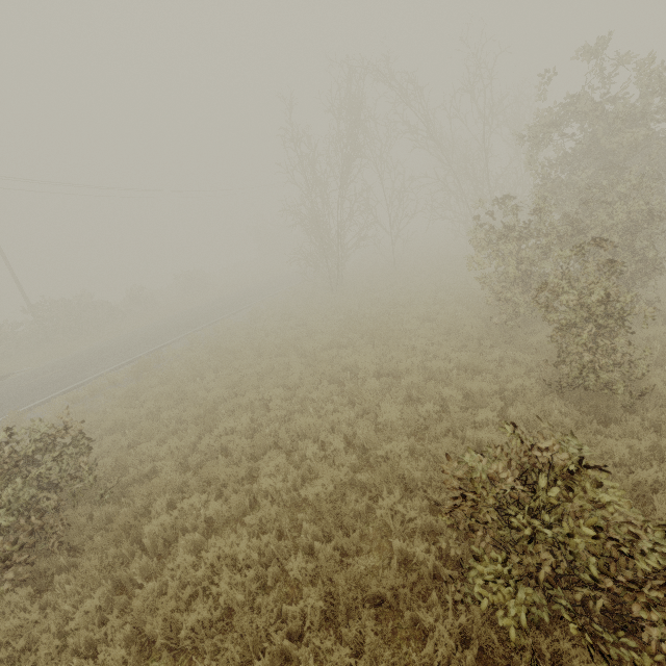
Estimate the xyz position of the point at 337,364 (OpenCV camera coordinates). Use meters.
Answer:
(0.15, 1.04, 10.88)

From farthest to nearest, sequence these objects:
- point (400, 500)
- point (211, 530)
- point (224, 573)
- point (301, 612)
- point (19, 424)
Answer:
point (19, 424) → point (211, 530) → point (400, 500) → point (224, 573) → point (301, 612)

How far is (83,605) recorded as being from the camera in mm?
4555

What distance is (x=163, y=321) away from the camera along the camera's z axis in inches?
972

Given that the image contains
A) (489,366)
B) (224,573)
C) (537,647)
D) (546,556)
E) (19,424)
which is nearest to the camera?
(546,556)

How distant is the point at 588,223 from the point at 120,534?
12.6 m

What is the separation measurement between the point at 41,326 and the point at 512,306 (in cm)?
3008

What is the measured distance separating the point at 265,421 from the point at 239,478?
2255 mm

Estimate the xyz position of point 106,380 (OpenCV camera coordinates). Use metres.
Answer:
(-10.06, 2.10, 14.80)

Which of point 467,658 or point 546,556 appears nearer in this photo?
point 546,556

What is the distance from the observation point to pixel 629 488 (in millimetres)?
4363

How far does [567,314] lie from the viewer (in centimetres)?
616

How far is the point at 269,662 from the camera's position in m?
3.80

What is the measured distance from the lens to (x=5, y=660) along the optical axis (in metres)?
4.17

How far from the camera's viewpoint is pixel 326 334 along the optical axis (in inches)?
565

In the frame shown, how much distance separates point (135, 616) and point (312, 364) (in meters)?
8.25

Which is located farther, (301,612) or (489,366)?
(489,366)

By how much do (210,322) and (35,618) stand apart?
58.0 feet

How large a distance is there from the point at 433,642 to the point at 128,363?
56.3 ft

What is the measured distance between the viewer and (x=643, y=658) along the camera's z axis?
9.36ft

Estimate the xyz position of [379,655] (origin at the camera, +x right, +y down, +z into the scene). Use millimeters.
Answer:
(502, 3495, 3613)

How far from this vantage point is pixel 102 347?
20391 millimetres

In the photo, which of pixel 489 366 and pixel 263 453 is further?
pixel 489 366
